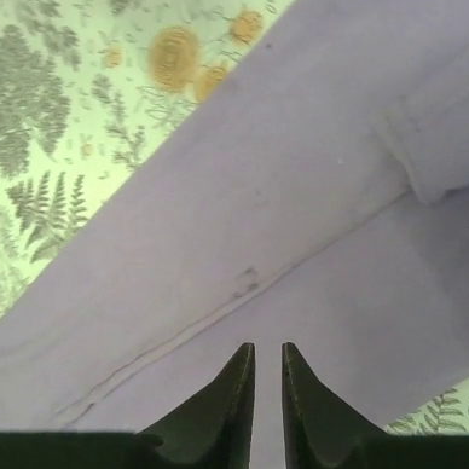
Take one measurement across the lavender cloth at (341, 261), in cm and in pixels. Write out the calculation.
Physical size ≈ 21.6 cm
Opposite edges: (242, 64), (414, 405)
Apparent size = √((414 - 242)² + (405 - 64)²) = 382 px
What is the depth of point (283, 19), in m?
0.262
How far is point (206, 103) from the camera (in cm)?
28.9
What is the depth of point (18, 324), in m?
0.397
